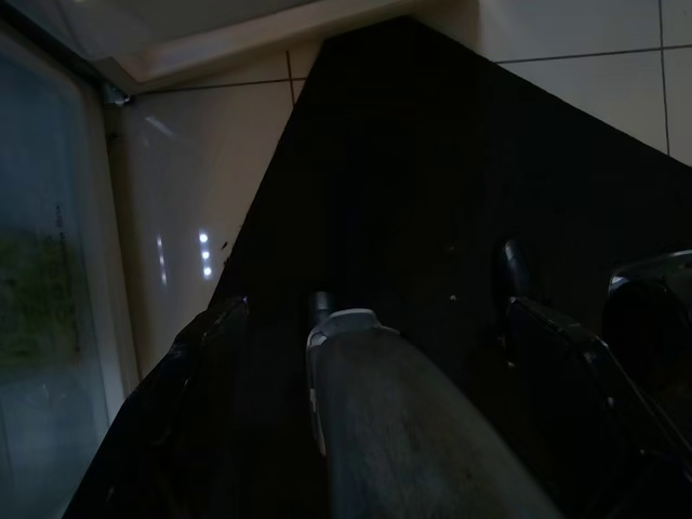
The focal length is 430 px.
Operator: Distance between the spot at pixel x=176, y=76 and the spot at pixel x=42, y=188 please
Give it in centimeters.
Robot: 22.3
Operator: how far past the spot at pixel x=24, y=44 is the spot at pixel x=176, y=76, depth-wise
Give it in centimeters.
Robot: 17.5
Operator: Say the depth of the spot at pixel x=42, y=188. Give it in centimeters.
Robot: 44.8
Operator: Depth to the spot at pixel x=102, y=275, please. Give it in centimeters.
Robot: 53.0
